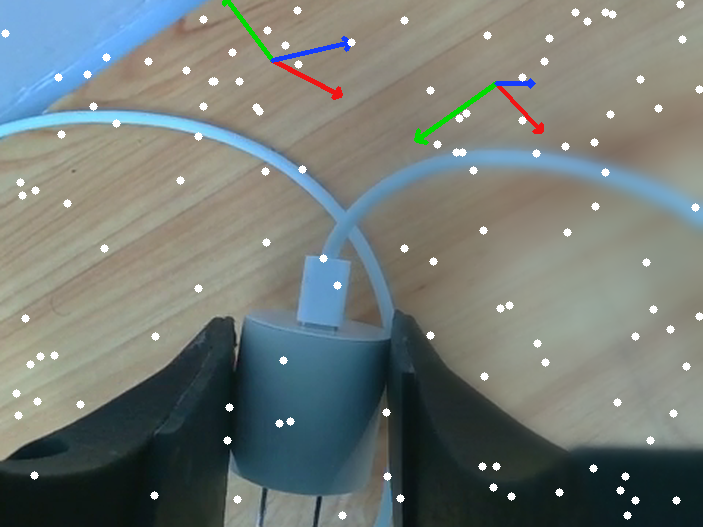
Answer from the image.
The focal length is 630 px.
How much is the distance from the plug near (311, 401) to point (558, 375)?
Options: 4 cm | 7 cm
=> 7 cm
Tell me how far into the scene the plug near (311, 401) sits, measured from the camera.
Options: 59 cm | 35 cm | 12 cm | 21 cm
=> 12 cm
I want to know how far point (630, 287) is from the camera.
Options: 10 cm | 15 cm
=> 15 cm
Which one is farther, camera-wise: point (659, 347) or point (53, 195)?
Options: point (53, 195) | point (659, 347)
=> point (53, 195)
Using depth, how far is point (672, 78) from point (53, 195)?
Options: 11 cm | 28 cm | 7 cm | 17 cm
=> 17 cm
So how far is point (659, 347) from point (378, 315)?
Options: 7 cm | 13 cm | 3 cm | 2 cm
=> 7 cm
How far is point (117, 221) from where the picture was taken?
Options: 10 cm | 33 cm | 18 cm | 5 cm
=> 18 cm
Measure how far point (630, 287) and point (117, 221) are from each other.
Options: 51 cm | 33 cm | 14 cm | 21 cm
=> 14 cm
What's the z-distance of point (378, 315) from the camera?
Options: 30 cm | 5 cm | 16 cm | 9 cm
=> 16 cm
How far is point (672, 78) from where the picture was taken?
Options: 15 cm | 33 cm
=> 15 cm
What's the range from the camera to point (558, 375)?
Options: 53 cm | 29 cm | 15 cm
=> 15 cm
